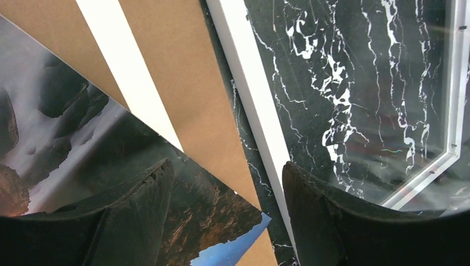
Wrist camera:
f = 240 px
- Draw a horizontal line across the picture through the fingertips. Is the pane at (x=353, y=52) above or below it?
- Above
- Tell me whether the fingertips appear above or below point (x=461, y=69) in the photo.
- Below
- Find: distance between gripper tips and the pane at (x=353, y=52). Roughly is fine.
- Approximately 9in
